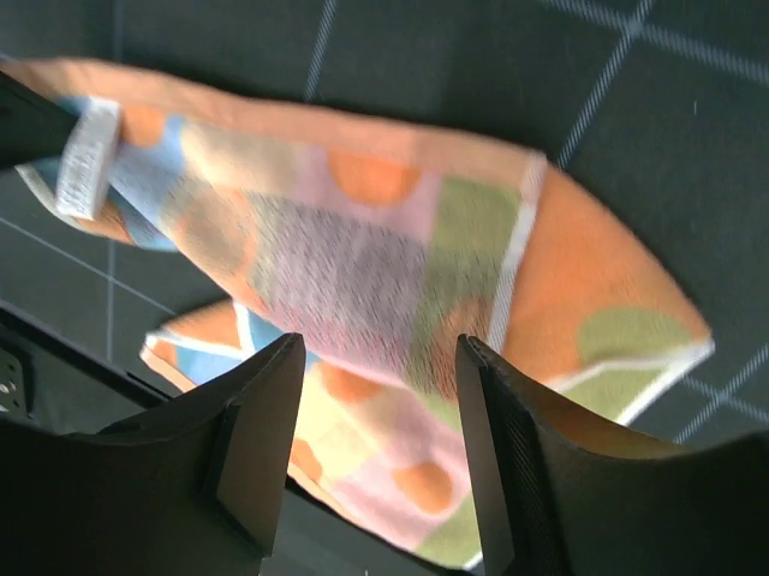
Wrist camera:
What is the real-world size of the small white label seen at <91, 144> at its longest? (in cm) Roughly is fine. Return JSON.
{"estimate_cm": 5}
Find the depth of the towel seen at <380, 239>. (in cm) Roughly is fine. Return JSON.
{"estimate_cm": 19}
